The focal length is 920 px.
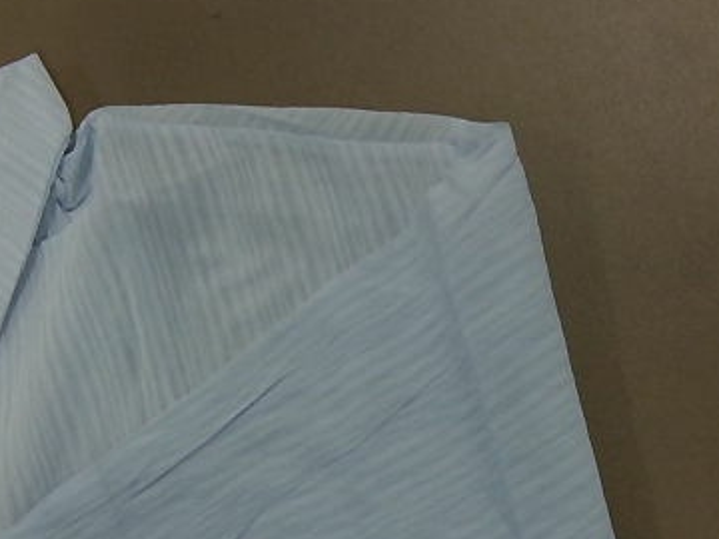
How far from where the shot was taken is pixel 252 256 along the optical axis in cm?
34.3

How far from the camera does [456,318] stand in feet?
1.002

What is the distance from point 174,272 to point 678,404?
0.608 ft

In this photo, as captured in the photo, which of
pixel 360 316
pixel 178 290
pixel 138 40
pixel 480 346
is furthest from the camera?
pixel 138 40

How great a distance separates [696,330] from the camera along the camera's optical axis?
0.972ft

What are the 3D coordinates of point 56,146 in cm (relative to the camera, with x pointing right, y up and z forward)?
(-11.8, 4.8, 36.4)

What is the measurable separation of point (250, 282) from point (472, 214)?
3.47 inches

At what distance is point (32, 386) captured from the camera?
1.167ft

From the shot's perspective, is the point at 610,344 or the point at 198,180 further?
the point at 198,180

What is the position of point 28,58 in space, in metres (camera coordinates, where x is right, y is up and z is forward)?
(-0.135, 0.086, 0.382)

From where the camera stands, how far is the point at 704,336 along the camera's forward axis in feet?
0.968

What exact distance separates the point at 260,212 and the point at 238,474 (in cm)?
9.6

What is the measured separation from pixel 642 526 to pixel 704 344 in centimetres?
6.1

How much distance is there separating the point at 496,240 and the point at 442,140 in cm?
4.8

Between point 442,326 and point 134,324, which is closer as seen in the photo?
point 442,326

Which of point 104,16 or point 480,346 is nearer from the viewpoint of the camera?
point 480,346

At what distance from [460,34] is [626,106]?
2.60 inches

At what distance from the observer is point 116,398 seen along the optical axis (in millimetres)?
346

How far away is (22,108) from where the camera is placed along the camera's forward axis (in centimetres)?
37.5

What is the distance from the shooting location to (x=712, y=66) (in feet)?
1.025

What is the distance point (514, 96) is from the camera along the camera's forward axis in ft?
1.080

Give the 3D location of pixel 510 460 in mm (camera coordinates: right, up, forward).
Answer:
(48, -61, 293)

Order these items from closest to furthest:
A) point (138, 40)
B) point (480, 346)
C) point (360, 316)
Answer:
point (480, 346) < point (360, 316) < point (138, 40)
